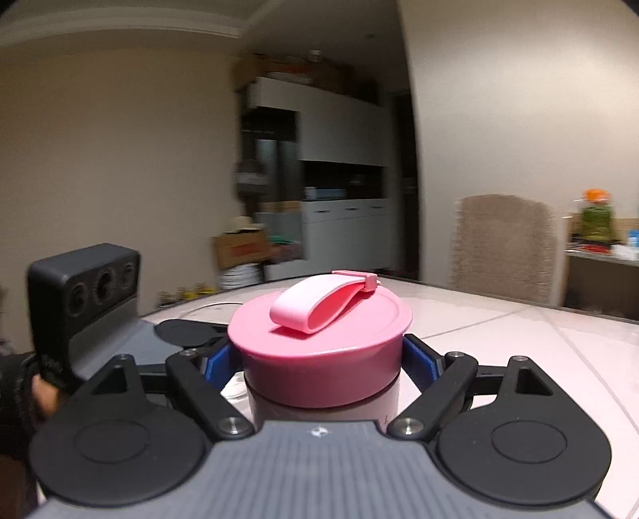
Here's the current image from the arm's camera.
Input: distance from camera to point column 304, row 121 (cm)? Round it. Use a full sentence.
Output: From the viewpoint of this photo, point column 304, row 121 is 227 cm away.
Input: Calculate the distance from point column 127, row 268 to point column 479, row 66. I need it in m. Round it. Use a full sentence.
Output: The Euclidean distance from point column 127, row 268 to point column 479, row 66 measures 1.47 m.
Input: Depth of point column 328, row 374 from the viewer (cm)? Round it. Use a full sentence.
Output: Looking through the camera, point column 328, row 374 is about 10 cm away.
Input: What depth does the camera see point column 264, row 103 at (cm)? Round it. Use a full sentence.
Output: Along the camera's viewing axis, point column 264, row 103 is 201 cm out.
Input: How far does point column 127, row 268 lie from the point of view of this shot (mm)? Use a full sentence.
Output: The camera is separated from point column 127, row 268 by 157 mm.
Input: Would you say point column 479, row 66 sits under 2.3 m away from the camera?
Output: yep
